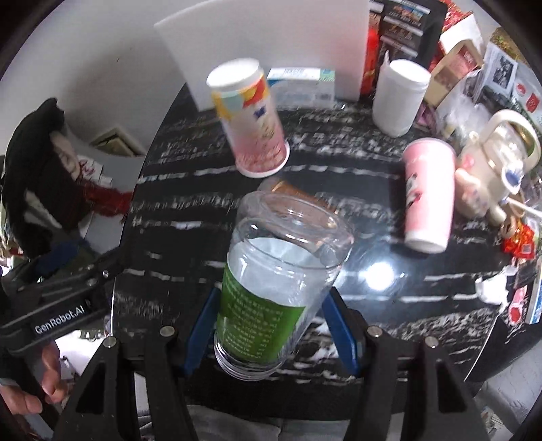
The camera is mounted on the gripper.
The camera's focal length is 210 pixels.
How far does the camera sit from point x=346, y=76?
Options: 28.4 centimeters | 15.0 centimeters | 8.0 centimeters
28.4 centimeters

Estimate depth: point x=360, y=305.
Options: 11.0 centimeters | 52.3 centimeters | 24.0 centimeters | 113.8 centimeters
24.0 centimeters

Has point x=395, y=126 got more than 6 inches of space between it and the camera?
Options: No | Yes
Yes

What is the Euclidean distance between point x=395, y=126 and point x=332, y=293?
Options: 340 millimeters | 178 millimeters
340 millimeters

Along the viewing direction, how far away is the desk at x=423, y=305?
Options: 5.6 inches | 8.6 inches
8.6 inches

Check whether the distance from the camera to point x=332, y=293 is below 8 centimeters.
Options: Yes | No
No

